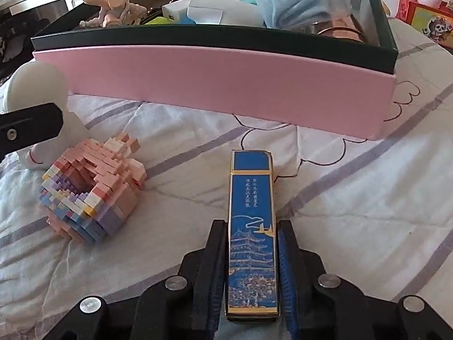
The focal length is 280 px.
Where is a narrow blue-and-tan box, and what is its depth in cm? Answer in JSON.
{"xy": [253, 256], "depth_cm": 9.9}
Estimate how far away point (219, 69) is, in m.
0.15
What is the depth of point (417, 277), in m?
0.10
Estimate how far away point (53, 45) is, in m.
0.17
